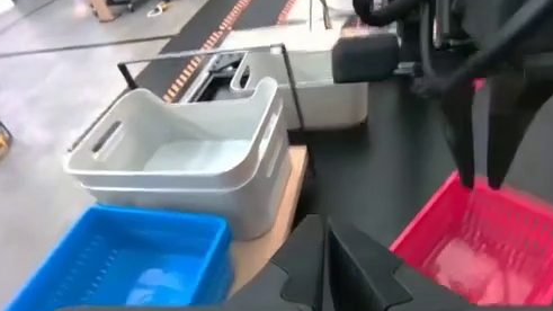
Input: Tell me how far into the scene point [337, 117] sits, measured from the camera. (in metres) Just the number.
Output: 0.553
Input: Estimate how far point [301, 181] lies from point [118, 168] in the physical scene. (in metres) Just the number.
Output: 0.224
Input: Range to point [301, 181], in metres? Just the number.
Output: 0.462
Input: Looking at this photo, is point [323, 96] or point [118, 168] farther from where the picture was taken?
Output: point [323, 96]
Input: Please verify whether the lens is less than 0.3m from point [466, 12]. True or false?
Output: True
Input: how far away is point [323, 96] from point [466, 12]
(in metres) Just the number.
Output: 0.358
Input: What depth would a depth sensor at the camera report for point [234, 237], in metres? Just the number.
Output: 0.390
